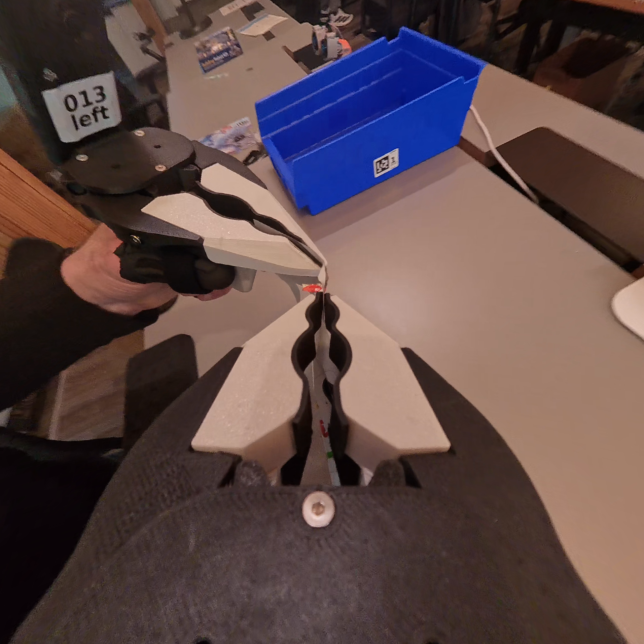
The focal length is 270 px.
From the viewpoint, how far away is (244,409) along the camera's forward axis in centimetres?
7.2

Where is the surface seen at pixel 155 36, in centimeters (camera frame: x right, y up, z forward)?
(-191.9, 330.2, 313.6)

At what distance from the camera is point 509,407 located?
259mm

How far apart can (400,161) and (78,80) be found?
0.400m

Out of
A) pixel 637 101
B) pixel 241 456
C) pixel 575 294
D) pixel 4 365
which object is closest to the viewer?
pixel 241 456

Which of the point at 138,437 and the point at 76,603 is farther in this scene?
the point at 138,437

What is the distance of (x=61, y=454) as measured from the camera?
404 millimetres

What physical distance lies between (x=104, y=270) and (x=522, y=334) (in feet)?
1.249

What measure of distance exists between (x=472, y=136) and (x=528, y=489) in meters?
0.553

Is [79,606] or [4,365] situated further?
[4,365]

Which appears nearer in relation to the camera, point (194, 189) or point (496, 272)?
point (194, 189)

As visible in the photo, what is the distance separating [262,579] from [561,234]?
1.429 ft

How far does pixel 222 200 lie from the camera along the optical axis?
0.546ft

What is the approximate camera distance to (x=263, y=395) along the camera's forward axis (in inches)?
3.01

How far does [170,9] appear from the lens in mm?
4802

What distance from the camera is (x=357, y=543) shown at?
45mm

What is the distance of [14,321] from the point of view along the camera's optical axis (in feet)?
0.708

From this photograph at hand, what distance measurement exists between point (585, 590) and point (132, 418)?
40.9 cm

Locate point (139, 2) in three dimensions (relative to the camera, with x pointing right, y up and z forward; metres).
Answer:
(-2.109, 3.700, 3.140)

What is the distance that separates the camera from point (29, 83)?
0.413ft

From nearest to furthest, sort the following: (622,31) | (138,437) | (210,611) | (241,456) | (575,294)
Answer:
1. (210,611)
2. (241,456)
3. (575,294)
4. (138,437)
5. (622,31)

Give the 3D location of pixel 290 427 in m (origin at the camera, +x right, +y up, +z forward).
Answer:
(-0.008, -0.027, 0.069)

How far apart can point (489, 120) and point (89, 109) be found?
55.0 centimetres
